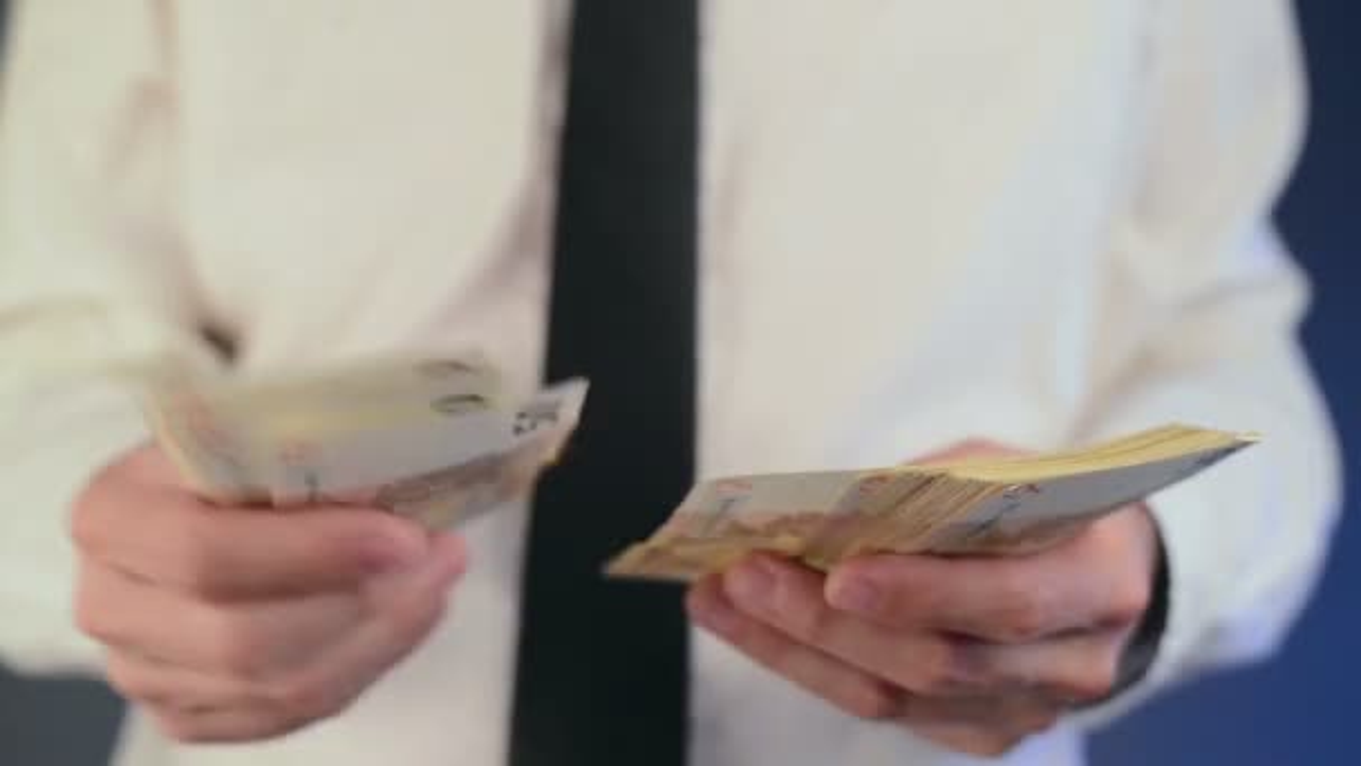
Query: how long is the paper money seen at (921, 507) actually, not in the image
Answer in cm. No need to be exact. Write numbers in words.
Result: Fifteen centimetres
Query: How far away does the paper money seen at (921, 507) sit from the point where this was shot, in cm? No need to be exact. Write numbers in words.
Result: Forty-six centimetres
